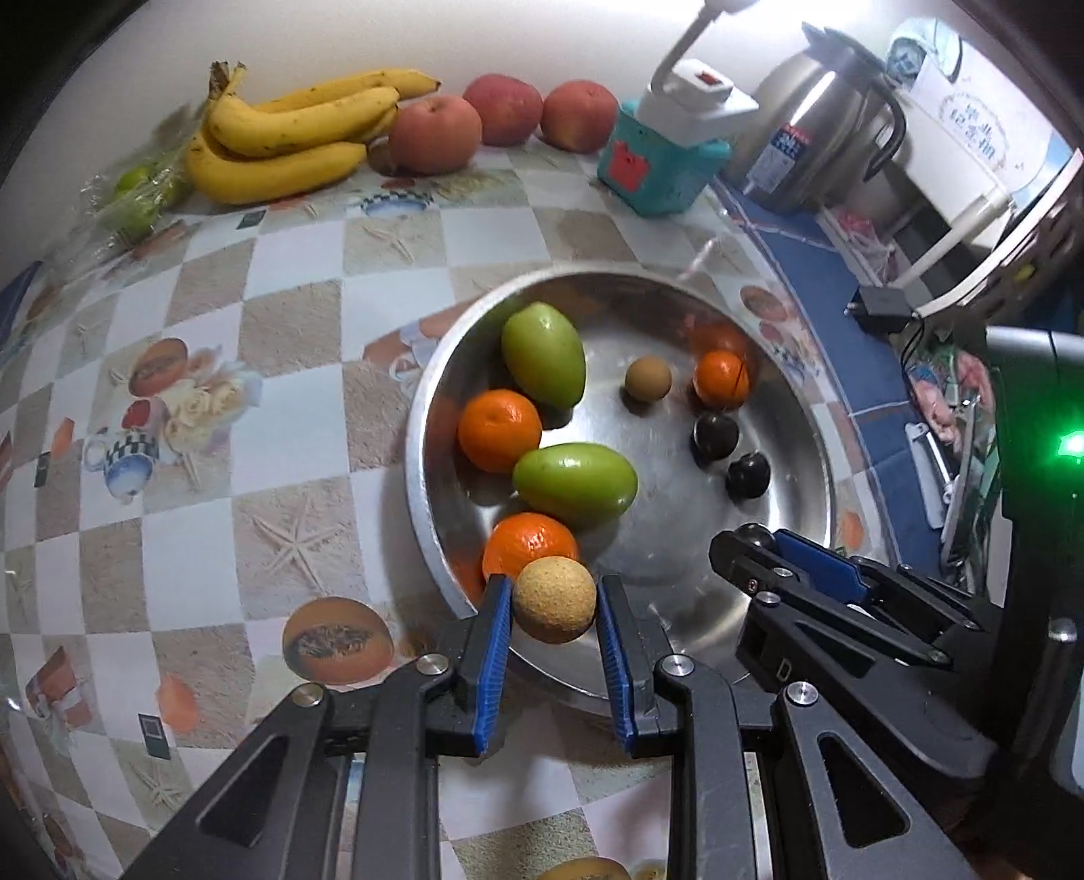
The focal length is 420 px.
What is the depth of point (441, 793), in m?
0.15
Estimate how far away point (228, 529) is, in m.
0.16
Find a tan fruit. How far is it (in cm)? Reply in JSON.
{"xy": [554, 600], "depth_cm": 10.5}
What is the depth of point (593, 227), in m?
0.27
